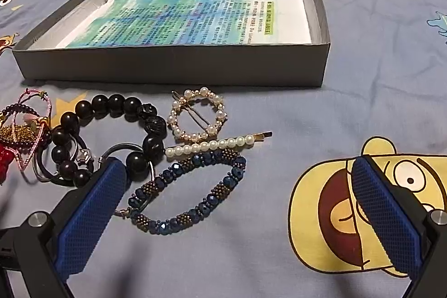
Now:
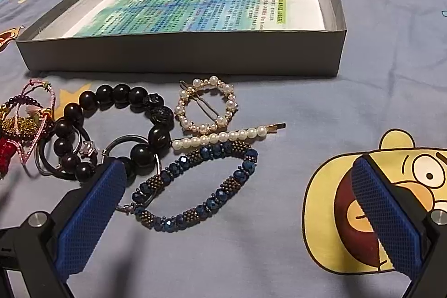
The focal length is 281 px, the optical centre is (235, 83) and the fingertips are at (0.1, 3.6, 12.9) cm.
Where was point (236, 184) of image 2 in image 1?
[226, 190]
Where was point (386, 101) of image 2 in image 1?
[368, 110]
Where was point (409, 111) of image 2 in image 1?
[391, 119]
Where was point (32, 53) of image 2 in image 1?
[28, 63]
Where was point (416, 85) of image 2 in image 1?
[398, 94]
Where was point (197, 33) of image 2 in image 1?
[187, 45]
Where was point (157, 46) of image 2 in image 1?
[149, 57]
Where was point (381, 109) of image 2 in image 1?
[363, 118]
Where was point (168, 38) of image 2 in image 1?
[160, 50]
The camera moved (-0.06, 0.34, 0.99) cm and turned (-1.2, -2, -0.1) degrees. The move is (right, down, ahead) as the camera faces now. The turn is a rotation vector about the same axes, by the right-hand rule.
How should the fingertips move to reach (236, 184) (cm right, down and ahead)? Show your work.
Same point in image 1: (226, 190)
Lens distortion: small
Corrected for the turn = (226, 190) rotated by (1.2, 2, 0.1) degrees = (236, 183)
Parallax in y = 183 - 184 = -1 px, too small to triangulate
Estimated depth ≈ 14.2 cm
Right of the camera ≈ 0.1 cm
Down from the camera ≈ 5.4 cm
From the fingertips = (right, down, depth) - fingertips = (0.1, 5.4, 14.2) - (0.1, 3.6, 12.9) = (0.0, 1.8, 1.3) cm
If I closed now, would that point be between the fingertips? no
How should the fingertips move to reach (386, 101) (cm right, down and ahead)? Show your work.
Same point in image 1: (368, 110)
Lens distortion: too large to triangulate
Estimated depth ≈ 16.1 cm
Right of the camera ≈ 9.7 cm
Down from the camera ≈ 1.2 cm
From the fingertips = (right, down, depth) - fingertips = (9.7, 1.2, 16.1) - (0.1, 3.6, 12.9) = (9.6, -2.4, 3.2) cm
If I closed now, would that point be between the fingertips? no
